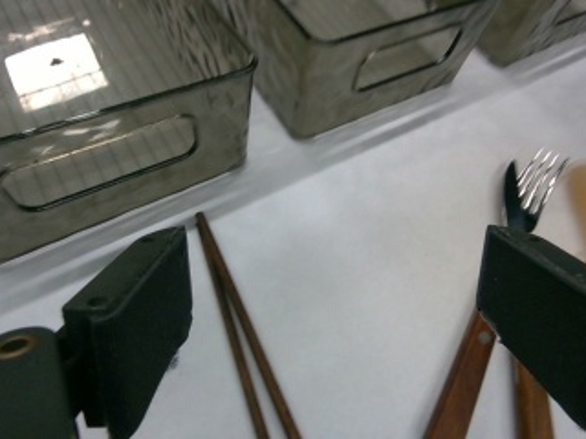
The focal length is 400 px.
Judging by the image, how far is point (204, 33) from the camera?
0.220 metres

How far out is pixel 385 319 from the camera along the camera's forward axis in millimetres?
208

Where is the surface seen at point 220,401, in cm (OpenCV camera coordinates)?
(-3.2, 8.2, 17.9)

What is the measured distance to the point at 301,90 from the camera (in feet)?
0.732

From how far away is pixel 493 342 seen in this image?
0.199m

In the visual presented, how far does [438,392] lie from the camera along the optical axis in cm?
19.3

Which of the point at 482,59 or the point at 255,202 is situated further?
the point at 482,59

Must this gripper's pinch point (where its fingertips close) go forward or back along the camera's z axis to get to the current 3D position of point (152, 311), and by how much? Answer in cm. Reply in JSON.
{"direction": "back", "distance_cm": 3.6}

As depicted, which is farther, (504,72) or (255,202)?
(504,72)

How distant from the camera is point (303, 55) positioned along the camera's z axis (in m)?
0.205

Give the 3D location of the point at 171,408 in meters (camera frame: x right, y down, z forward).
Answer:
(-0.054, 0.084, 0.176)

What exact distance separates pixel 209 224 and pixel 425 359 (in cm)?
13.5

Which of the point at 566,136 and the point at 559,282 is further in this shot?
the point at 566,136

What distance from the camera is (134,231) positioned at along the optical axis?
215mm

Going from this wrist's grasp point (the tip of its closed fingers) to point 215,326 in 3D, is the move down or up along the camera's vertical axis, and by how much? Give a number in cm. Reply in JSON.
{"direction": "down", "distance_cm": 4.6}

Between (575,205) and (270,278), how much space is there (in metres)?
0.210

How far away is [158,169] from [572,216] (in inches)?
10.26

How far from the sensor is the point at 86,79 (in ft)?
0.849

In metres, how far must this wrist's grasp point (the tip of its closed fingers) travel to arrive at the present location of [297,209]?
0.123

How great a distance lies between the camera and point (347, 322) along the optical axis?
20.4cm

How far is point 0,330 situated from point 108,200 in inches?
2.96

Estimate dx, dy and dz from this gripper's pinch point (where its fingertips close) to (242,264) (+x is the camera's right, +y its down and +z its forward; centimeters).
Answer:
(-4.0, 1.8, 10.1)

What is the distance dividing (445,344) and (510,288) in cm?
13.5

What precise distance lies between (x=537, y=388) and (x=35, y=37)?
14.53 inches

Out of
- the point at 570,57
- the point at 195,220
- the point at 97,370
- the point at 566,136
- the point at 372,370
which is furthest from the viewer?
the point at 570,57

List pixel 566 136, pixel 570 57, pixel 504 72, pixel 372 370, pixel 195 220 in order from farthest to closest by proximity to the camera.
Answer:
pixel 570 57, pixel 504 72, pixel 566 136, pixel 195 220, pixel 372 370

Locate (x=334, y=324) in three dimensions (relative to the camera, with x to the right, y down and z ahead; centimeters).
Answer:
(2.1, 5.4, 20.3)
